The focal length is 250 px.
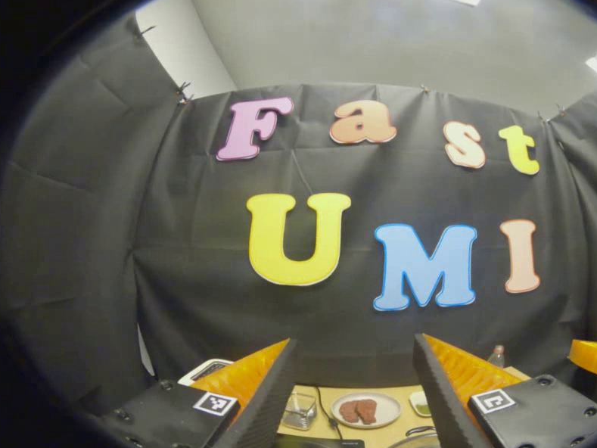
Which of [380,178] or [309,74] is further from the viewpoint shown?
[309,74]

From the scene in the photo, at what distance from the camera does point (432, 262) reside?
736 millimetres

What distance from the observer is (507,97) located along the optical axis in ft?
5.362

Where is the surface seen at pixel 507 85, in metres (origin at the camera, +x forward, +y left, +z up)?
(1.505, -2.192, 1.892)

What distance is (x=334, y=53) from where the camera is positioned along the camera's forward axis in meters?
2.004

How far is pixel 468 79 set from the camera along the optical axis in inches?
67.35

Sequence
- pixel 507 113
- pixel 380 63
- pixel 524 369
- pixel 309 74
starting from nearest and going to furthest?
1. pixel 524 369
2. pixel 507 113
3. pixel 380 63
4. pixel 309 74

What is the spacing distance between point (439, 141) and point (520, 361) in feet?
3.860

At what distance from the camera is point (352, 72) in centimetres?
220.1

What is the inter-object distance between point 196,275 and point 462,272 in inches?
39.00

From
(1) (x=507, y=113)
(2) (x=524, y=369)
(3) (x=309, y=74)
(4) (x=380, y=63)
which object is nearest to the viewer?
(2) (x=524, y=369)

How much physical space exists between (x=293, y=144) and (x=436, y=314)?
92.4 centimetres

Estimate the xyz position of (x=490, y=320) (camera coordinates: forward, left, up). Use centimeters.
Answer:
(62.2, -69.9, -41.7)

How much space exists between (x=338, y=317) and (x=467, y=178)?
2.623ft

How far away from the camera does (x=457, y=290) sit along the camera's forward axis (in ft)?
2.264

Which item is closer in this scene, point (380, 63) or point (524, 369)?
point (524, 369)

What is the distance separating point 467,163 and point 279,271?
902 mm

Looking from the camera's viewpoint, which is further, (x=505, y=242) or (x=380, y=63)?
(x=380, y=63)

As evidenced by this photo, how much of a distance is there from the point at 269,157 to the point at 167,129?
2.235ft

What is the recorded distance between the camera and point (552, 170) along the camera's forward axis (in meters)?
0.678

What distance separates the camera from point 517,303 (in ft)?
1.980

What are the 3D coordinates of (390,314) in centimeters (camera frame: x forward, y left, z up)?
(72.2, -30.1, -35.1)

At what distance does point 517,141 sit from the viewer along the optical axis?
2.503ft
